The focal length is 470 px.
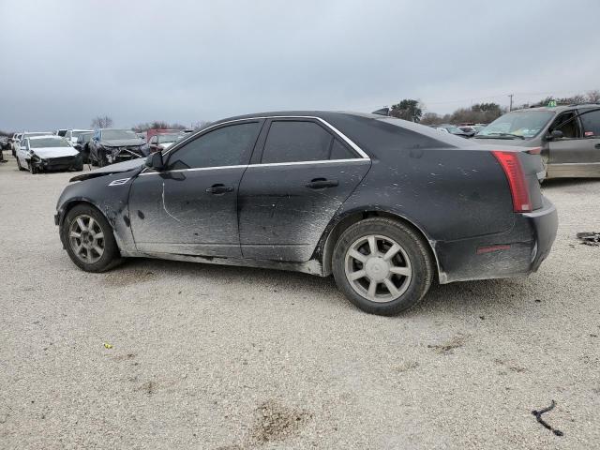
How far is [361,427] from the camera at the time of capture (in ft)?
7.62

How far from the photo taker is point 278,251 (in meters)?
3.89

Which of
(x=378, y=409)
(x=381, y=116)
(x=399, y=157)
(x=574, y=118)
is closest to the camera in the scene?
(x=378, y=409)

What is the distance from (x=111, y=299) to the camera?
412 cm

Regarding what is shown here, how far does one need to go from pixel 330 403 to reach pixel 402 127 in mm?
2209

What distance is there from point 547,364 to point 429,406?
34.2 inches

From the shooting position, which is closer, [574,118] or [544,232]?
[544,232]

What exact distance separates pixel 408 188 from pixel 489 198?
1.79 feet

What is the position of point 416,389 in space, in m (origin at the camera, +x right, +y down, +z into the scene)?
(0.64, 0.91, 2.62)

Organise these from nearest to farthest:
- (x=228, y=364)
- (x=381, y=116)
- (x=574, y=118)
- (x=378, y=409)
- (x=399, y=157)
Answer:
(x=378, y=409) < (x=228, y=364) < (x=399, y=157) < (x=381, y=116) < (x=574, y=118)

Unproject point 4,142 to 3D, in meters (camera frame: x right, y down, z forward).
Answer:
(-30.00, -8.41, 48.00)

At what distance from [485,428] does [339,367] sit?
2.95 ft

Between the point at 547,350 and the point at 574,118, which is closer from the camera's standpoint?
the point at 547,350

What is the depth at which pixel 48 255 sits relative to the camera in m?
5.68

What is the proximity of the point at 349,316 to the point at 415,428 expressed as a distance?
135cm

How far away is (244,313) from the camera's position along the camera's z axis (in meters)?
3.72

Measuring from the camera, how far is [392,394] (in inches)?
102

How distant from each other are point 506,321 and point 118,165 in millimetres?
4247

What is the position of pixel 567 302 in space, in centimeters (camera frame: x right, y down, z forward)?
(210, 61, 371)

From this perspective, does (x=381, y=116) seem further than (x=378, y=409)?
Yes

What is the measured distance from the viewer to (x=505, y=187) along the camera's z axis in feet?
10.5

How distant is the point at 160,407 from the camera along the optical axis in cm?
253

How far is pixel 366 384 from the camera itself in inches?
106
